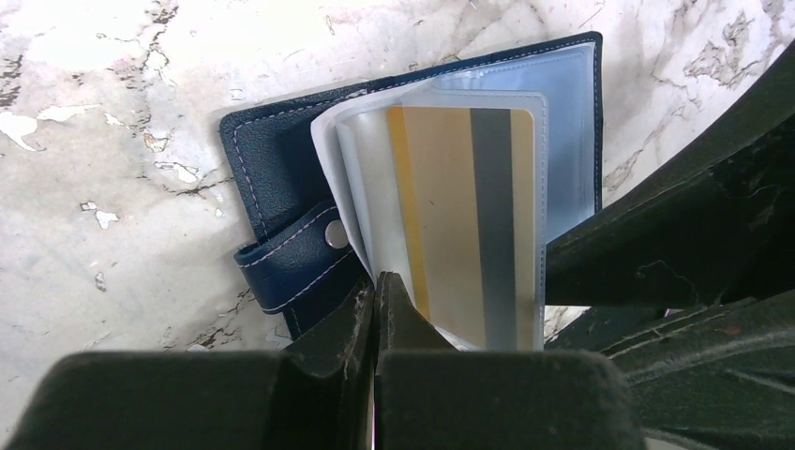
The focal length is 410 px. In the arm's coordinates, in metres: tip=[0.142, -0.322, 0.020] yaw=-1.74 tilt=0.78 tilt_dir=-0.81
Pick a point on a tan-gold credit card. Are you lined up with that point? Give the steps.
Tan-gold credit card: pixel (462, 147)
Where the gripper would land, going straight down: (371, 273)
Error right in the picture ≈ 0.009 m
Error up in the picture ≈ 0.049 m
Picture right, in the arm's axes = (cos(yaw), sin(yaw)) = (cos(-1.74), sin(-1.74)) = (-0.168, -0.986)
Picture up, in the arm's axes = (-sin(yaw), cos(yaw)) = (0.986, -0.168)
Move = error right * picture right + error up * picture up = 0.009 * (-0.168, -0.986) + 0.049 * (0.986, -0.168) = (0.047, -0.017) m
New position = tip + move = (0.142, -0.322) + (0.047, -0.017) = (0.189, -0.339) m
Distance to move = sqrt(0.047^2 + (-0.017)^2) = 0.050 m
Lined up (within 0.02 m)? 0.050 >= 0.02, so no
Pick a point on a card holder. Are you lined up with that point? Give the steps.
Card holder: pixel (266, 133)
Where the gripper would land, going straight down: (371, 273)
Error right in the picture ≈ -0.035 m
Error up in the picture ≈ 0.053 m
Picture right, in the arm's axes = (cos(yaw), sin(yaw)) = (cos(-1.74), sin(-1.74)) = (-0.168, -0.986)
Picture up, in the arm's axes = (-sin(yaw), cos(yaw)) = (0.986, -0.168)
Move = error right * picture right + error up * picture up = -0.035 * (-0.168, -0.986) + 0.053 * (0.986, -0.168) = (0.058, 0.026) m
New position = tip + move = (0.142, -0.322) + (0.058, 0.026) = (0.200, -0.296) m
Distance to move = sqrt(0.058^2 + 0.026^2) = 0.064 m
Lined up (within 0.02 m)? 0.064 >= 0.02, so no
